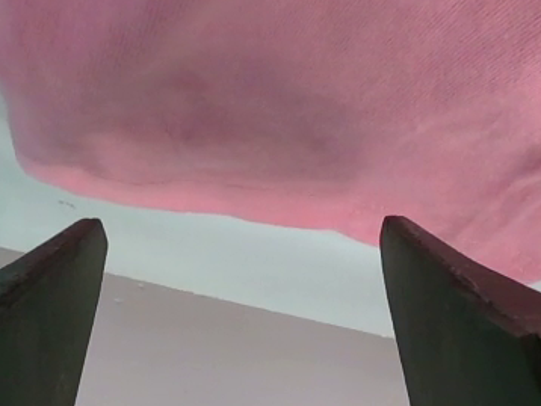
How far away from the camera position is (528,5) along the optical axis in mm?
103

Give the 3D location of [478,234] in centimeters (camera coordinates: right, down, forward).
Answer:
(7.0, 1.0, 20.2)

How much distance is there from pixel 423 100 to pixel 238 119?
0.149 feet

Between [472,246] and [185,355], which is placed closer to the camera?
[472,246]

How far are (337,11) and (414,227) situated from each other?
53 millimetres

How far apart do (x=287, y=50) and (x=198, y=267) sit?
21.5cm

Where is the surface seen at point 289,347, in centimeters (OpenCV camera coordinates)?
(1.5, 11.8, 49.2)

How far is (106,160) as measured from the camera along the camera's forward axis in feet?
0.540

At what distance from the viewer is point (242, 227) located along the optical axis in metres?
0.251

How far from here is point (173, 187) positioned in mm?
180

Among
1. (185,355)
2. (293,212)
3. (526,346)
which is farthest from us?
(185,355)

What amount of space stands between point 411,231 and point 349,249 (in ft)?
0.431

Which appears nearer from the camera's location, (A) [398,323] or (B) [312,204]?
(A) [398,323]

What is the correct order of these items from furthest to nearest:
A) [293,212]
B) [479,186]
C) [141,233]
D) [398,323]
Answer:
[141,233]
[293,212]
[479,186]
[398,323]

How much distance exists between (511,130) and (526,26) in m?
0.040

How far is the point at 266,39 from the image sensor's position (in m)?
0.118

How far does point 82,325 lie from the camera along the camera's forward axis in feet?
0.428

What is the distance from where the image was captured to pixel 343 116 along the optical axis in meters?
0.143

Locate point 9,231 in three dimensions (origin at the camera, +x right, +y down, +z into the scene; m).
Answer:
(-0.131, 0.014, 0.293)

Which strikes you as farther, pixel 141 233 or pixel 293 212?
pixel 141 233

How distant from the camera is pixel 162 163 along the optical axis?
0.166 metres

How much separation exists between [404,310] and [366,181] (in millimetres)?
54

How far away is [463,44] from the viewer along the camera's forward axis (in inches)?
4.52
